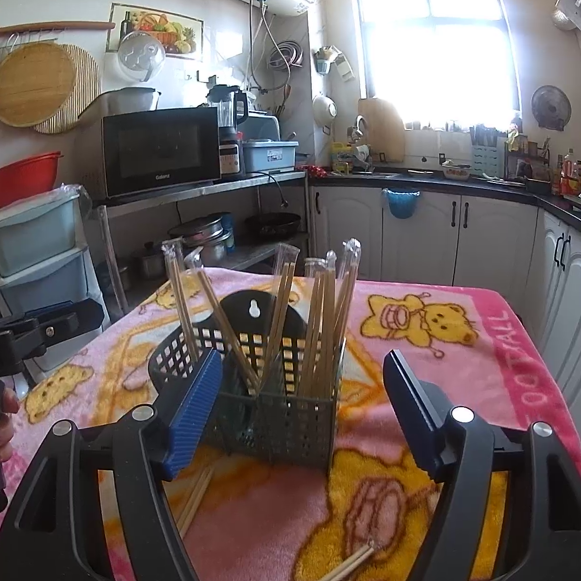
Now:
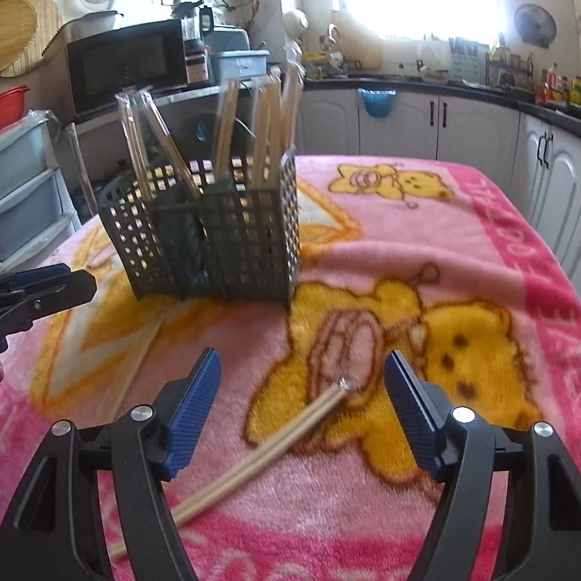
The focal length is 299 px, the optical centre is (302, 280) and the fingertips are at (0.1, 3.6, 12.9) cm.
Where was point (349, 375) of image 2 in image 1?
[377, 536]
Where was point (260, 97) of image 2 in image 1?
[315, 285]
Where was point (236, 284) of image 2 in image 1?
[282, 454]
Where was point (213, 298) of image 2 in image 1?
[259, 459]
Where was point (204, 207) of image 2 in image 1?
[260, 402]
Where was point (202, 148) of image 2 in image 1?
[253, 323]
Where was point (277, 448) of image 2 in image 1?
out of view
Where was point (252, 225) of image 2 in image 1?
[301, 410]
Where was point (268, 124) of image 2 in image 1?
[322, 312]
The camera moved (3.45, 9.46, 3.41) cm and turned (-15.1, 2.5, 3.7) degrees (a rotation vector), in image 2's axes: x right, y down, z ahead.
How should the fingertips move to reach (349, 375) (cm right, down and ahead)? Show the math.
Same point in image 1: (377, 536)
Lens distortion: too large to triangulate
Depth ≈ 19.6 cm
Right of the camera ≈ 3.2 cm
Down from the camera ≈ 6.5 cm
From the fingertips = (right, down, depth) - fingertips = (3.2, 6.5, 19.6) - (0.1, 3.6, 12.9) = (3.1, 2.9, 6.7) cm
Between the fingers? no
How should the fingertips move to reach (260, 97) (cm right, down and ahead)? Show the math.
Same point in image 1: (315, 285)
Lens distortion: too large to triangulate
Depth ≈ 22.7 cm
Right of the camera ≈ -3.7 cm
Down from the camera ≈ -16.2 cm
From the fingertips = (right, down, depth) - fingertips = (-3.7, -16.2, 22.7) - (0.1, 3.6, 12.9) = (-3.8, -19.8, 9.8) cm
Between the fingers? no
